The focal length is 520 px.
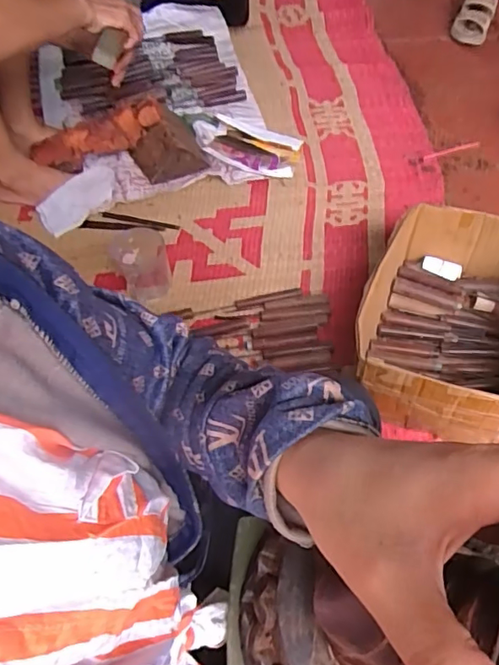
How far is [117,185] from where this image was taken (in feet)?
3.52

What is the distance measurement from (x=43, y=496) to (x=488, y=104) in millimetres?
1287

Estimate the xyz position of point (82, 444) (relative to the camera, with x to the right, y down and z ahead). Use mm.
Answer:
(-82, 56, 268)

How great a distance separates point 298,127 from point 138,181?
0.38 m

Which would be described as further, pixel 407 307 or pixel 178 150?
pixel 178 150

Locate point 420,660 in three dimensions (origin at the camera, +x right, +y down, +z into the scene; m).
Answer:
(0.051, 0.097, 0.144)

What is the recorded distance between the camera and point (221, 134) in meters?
1.15

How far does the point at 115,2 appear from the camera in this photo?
81.6 cm

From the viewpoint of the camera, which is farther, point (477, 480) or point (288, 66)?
point (288, 66)

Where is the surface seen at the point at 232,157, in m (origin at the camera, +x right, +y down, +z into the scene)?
(-0.028, -0.352, 1.106)

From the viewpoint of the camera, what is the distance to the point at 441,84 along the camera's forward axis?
1.22 metres

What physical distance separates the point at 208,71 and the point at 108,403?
3.832ft

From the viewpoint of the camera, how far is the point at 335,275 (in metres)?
0.96

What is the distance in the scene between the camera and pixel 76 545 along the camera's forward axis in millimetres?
241

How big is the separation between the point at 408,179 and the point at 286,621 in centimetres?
95.3

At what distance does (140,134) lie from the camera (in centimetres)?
106.3

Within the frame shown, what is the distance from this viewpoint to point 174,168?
1077 mm

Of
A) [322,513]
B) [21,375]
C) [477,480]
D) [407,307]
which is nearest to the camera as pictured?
[477,480]

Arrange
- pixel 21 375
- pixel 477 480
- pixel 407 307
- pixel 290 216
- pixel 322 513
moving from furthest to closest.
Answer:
pixel 290 216
pixel 407 307
pixel 21 375
pixel 322 513
pixel 477 480

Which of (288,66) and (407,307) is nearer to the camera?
(407,307)

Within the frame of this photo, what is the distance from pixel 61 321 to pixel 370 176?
0.96 m

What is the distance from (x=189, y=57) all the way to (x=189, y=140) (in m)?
0.31

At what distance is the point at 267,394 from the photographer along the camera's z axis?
0.25 meters
